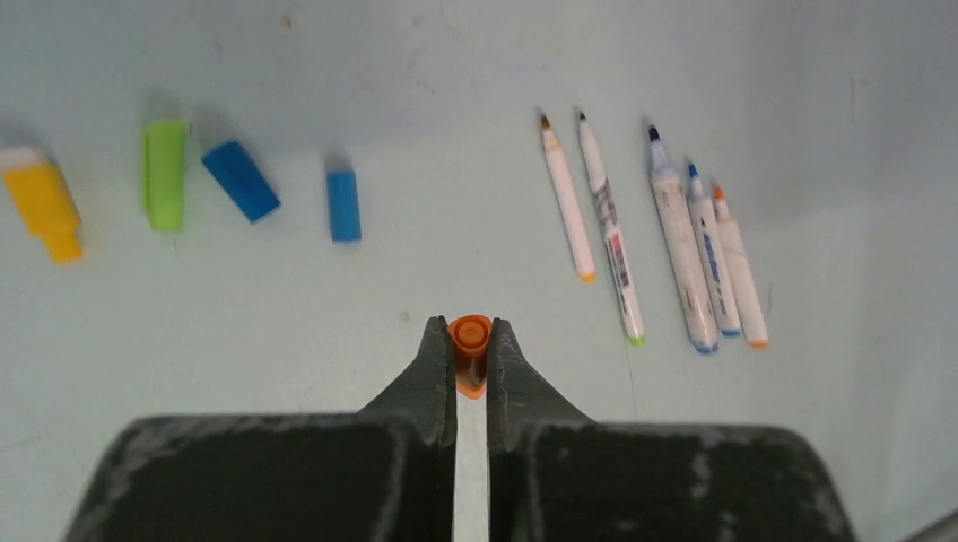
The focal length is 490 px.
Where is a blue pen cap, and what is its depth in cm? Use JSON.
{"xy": [227, 160], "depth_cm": 18.6}
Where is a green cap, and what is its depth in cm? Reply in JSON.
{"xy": [164, 138], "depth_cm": 17.8}
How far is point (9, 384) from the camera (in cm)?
18.4
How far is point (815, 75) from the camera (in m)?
0.295
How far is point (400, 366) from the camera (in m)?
0.238
